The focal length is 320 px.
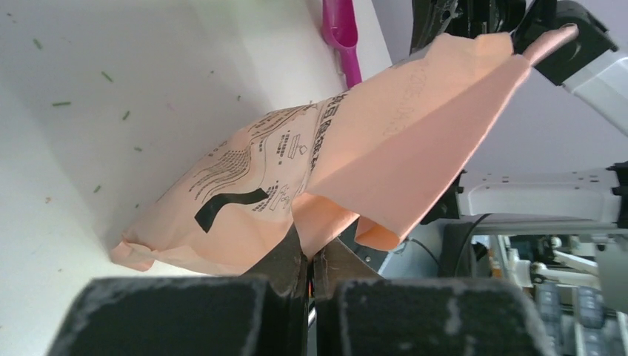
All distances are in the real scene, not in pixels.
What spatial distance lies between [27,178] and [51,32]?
0.392ft

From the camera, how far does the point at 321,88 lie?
0.519 m

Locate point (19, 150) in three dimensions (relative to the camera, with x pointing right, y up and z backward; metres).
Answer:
(-0.216, 0.021, -0.230)

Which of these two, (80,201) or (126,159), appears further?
(126,159)

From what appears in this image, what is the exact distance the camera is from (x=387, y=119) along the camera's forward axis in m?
0.122

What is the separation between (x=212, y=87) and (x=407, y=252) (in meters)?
0.515

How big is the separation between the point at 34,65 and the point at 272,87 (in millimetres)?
252

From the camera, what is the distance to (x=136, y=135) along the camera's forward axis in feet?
0.963

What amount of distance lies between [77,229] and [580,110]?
2.800 ft

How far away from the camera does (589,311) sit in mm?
3656

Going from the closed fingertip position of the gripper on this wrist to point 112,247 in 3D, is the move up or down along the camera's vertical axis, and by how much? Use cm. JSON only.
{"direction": "down", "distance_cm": 4.0}

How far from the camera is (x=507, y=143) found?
755mm

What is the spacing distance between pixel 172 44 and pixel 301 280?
34.1cm

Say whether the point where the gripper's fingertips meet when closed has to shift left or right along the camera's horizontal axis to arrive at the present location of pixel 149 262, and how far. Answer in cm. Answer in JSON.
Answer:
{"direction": "left", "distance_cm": 14.2}

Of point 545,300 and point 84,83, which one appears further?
point 545,300

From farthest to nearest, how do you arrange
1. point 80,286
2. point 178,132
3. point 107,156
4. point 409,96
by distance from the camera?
point 178,132 > point 107,156 > point 80,286 > point 409,96

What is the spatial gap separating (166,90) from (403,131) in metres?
0.282

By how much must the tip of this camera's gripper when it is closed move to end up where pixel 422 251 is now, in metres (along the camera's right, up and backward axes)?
(0.248, -0.149, -0.582)

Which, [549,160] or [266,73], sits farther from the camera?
[549,160]

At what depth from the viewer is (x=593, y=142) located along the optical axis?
657mm

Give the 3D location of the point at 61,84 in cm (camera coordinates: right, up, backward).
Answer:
(-20.5, 7.7, -25.5)

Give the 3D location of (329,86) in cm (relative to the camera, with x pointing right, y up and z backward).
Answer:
(2.4, 15.7, -53.9)

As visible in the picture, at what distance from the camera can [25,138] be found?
234mm

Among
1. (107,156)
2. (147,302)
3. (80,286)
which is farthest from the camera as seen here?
(107,156)

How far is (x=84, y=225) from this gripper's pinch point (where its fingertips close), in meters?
0.213

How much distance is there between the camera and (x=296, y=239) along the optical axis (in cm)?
10.4

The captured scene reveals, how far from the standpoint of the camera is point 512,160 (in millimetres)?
766
